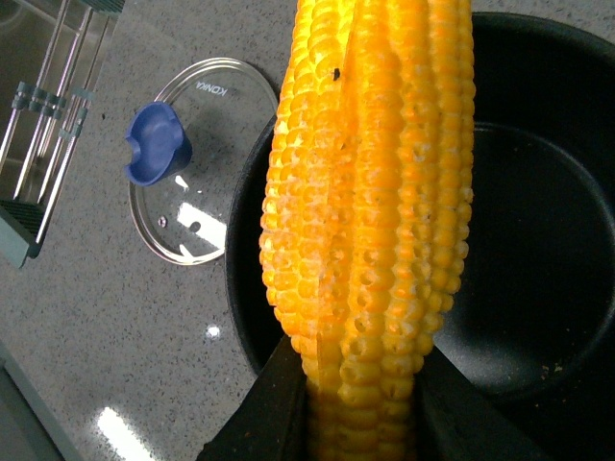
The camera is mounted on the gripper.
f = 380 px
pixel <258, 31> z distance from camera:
11.5 in
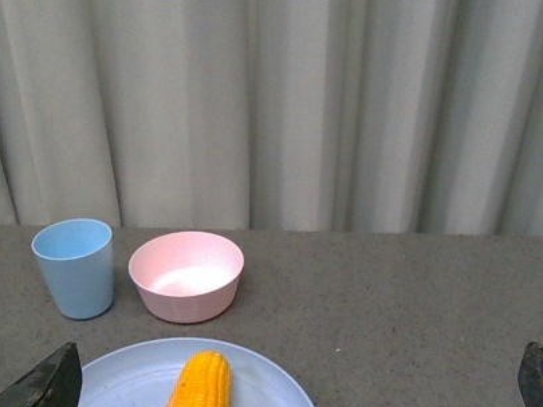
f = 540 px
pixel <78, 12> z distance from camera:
22.7 in
